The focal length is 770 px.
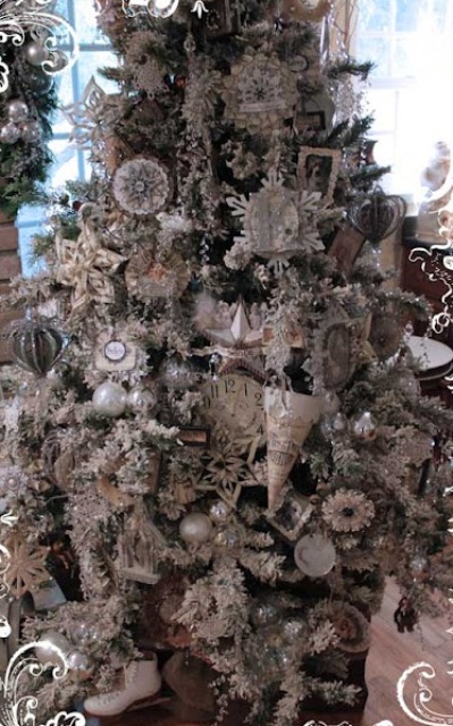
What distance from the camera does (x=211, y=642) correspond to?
151 centimetres

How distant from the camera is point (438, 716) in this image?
1716 millimetres

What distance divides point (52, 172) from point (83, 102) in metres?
0.93

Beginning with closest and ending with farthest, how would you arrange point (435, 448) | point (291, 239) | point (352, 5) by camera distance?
point (291, 239)
point (435, 448)
point (352, 5)

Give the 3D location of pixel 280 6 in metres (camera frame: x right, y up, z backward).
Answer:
(0.11, 0.72, -1.54)

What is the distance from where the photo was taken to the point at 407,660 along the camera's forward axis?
1.91 metres

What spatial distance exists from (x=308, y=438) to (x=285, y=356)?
0.18 meters

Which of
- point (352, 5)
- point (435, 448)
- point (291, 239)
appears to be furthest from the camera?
point (352, 5)

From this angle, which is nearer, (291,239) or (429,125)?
(291,239)

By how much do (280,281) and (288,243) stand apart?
0.08 metres

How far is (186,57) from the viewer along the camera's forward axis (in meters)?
1.49

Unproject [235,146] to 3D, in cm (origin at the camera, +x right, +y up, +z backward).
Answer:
(2, 42, -150)

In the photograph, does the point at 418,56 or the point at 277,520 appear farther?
the point at 418,56

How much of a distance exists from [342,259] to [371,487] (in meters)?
0.48

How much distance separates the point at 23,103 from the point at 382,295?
1.18m

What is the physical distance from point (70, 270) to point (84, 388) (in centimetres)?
25

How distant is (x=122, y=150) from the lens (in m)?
1.55

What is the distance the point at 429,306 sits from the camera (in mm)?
1750

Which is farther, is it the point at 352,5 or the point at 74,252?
the point at 352,5

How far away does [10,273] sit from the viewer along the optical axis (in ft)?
8.23

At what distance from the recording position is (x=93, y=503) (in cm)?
156

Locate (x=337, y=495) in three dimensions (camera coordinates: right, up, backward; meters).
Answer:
(0.21, -0.25, -1.46)

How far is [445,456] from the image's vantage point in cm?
180
